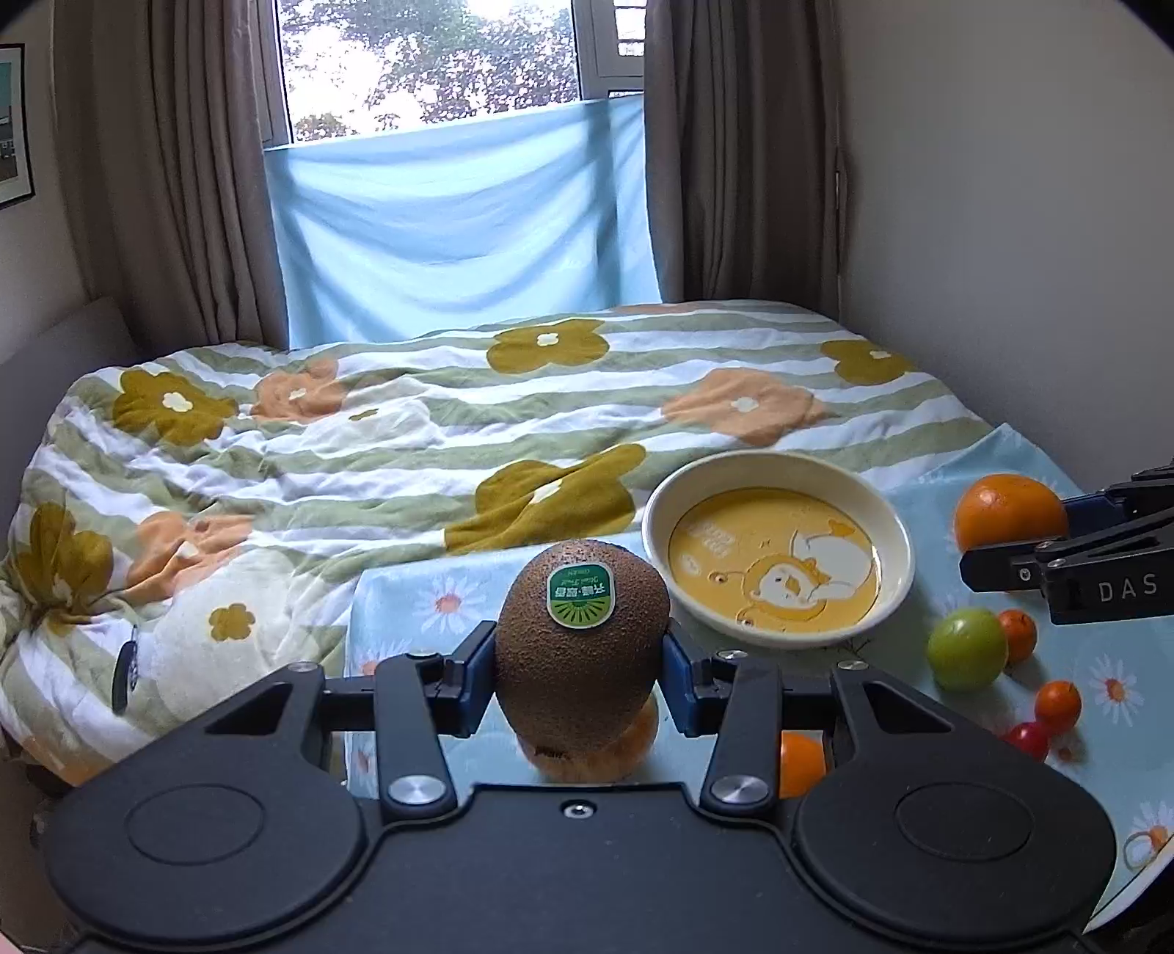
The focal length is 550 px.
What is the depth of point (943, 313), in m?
1.022
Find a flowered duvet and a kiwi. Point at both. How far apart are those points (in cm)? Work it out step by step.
Flowered duvet: pixel (210, 501), depth ≈ 83.3 cm
Kiwi: pixel (572, 690), depth ≈ 12.4 cm
Offset across the image ≈ 67.2 cm
Depth offset = 83.3 - 12.4 = 70.9 cm
Total distance = √(offset across the image² + depth offset²) = √(67.2² + 70.9²) = 97.7 cm
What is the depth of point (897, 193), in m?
1.029
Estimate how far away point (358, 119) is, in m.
1.177
